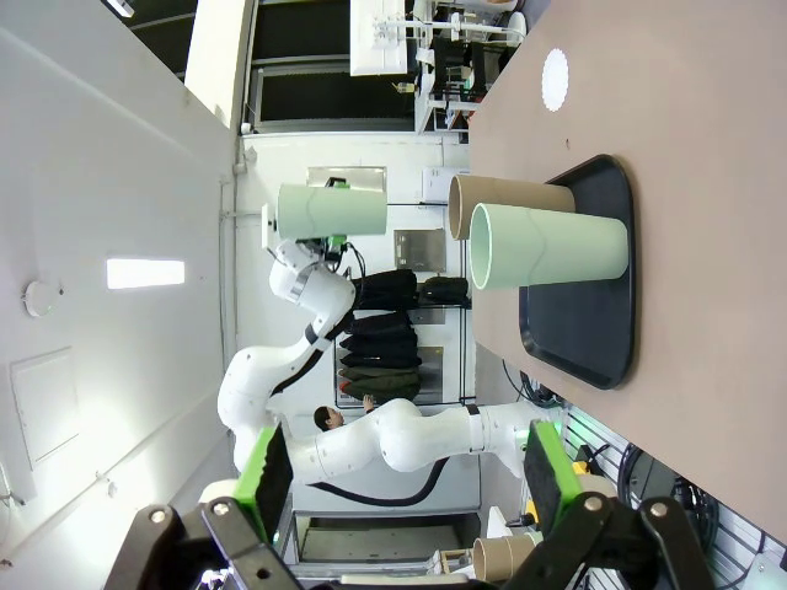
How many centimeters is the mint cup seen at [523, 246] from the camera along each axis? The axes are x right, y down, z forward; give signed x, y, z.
(11.8, -5.6, 39.8)

